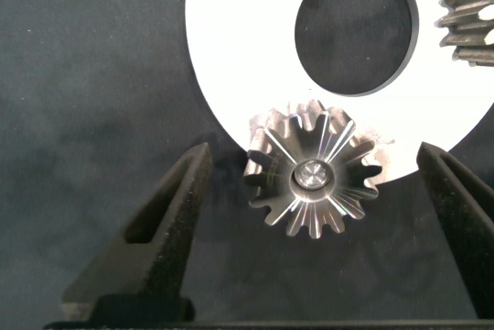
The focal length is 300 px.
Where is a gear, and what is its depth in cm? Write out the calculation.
Pixel: (307, 172)
Edge pixels: (250, 184), (363, 157)
Span in pixels = sqrt((363 - 250)**2 + (184 - 157)**2) = 116 px
True span ~ 4.2 cm
Distance = focal length * true span / span in pixels = 300 * 4.2 / 116 = 10.9 cm
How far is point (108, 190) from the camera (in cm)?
15.2
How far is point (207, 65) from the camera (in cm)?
12.3
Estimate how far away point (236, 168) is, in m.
0.148
